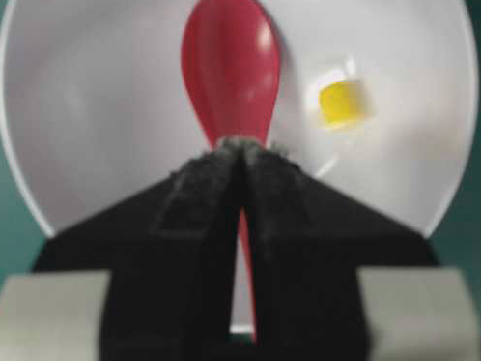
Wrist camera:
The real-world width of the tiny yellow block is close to 15 mm.
